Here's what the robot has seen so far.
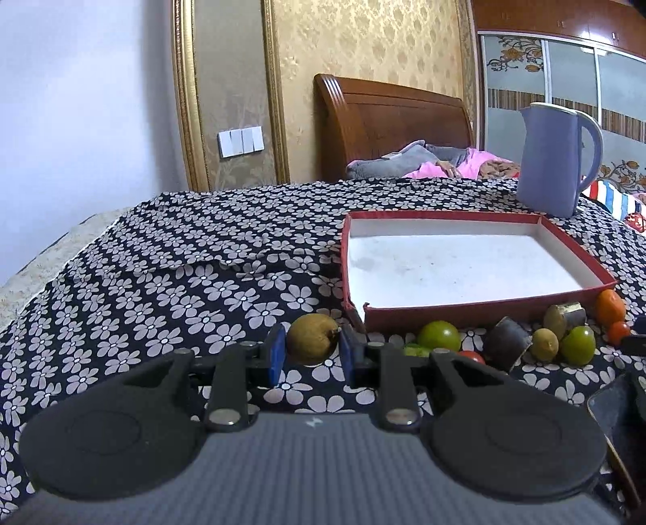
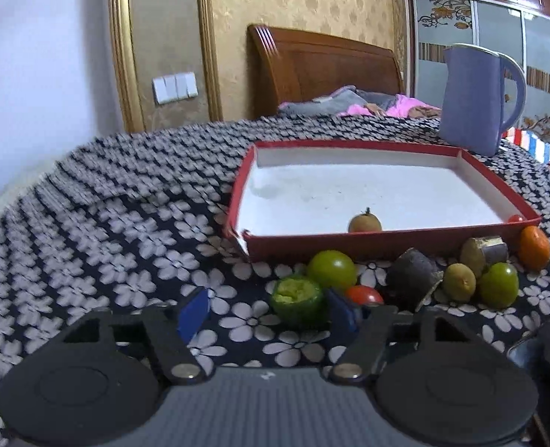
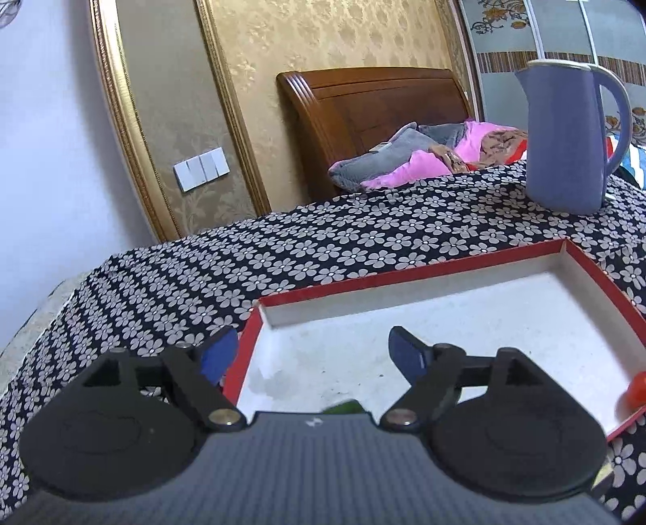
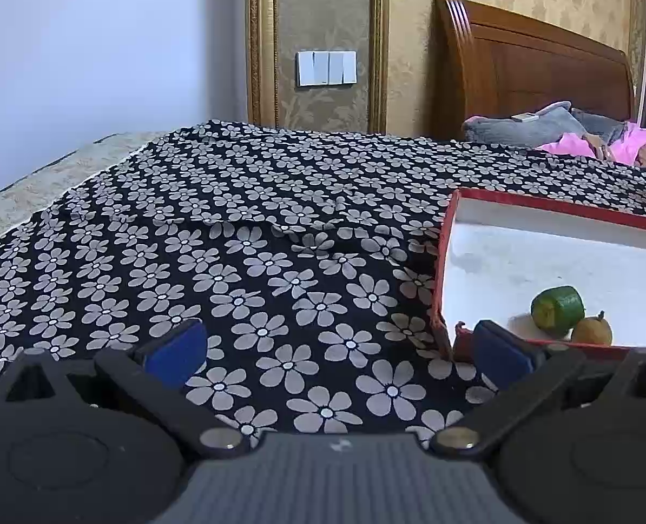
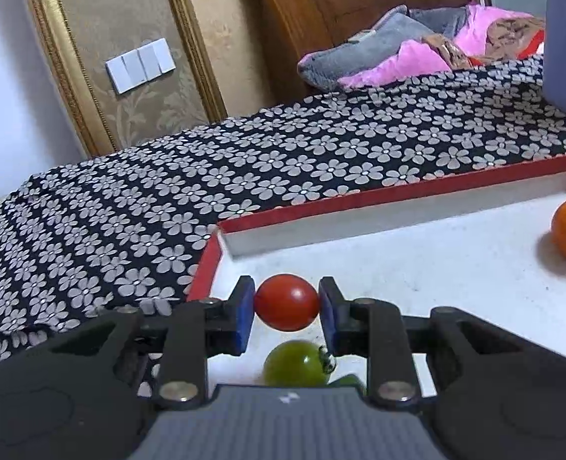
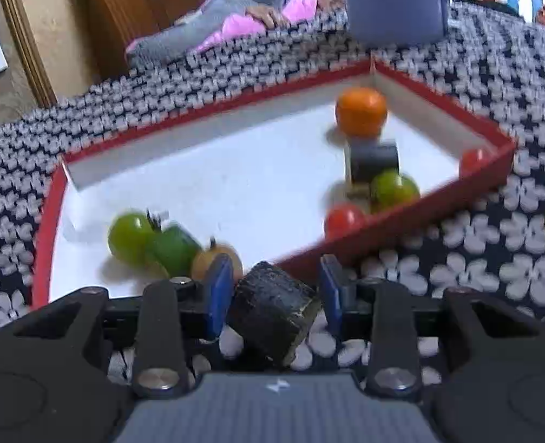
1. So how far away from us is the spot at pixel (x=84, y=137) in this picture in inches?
17.2 inches.
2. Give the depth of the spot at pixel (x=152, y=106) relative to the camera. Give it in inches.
18.3 inches.
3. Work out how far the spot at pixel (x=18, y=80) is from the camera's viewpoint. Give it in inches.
33.4 inches.
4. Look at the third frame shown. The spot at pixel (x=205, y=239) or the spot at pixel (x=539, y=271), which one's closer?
The spot at pixel (x=539, y=271).
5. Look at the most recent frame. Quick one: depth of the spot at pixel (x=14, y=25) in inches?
31.2 inches.
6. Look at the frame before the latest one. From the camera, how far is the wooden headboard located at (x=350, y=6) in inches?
45.4 inches.
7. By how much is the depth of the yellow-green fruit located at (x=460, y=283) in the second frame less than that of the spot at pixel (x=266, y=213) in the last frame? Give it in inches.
4.3 inches.
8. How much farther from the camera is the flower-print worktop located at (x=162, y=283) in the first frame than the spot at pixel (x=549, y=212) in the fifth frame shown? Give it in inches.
4.0 inches.
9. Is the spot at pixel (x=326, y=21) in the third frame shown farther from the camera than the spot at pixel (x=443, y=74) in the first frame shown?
No.
